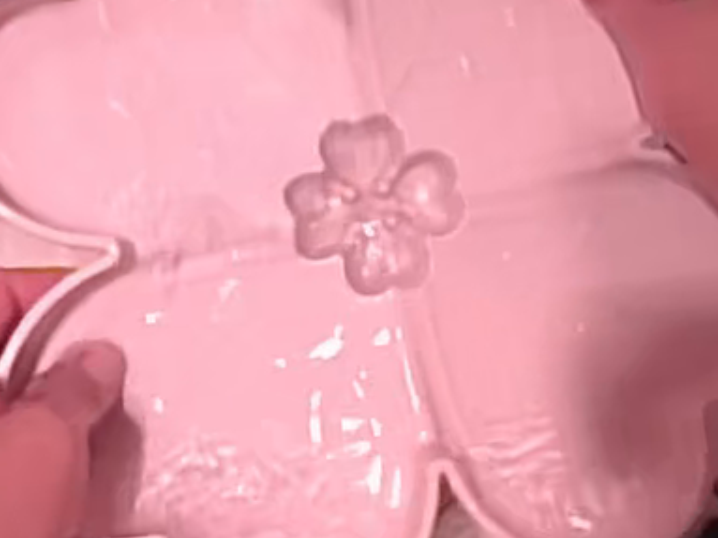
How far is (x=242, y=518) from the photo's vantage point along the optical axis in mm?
424

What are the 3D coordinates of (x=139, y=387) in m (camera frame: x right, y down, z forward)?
(-0.067, 0.036, 0.422)

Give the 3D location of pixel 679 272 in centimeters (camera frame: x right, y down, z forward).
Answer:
(10.6, 0.1, 44.5)

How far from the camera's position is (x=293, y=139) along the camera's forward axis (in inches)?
16.96

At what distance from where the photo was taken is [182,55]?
0.431m

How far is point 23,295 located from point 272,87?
3.96 inches

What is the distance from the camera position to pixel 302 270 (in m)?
0.429

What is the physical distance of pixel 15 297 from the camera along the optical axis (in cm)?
40.3

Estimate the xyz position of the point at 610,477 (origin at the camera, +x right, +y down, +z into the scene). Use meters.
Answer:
(0.080, 0.066, 0.433)

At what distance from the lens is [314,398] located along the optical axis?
16.86 inches

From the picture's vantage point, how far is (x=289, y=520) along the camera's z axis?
425mm

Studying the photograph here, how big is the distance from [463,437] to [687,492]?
0.240 ft

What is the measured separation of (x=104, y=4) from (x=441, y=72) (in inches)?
4.37

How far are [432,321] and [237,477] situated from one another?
7.7 centimetres

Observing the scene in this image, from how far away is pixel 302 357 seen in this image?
42.9cm

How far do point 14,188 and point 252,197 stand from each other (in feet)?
0.238

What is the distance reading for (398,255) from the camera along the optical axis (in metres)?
0.445

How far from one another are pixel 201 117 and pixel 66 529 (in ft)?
0.454
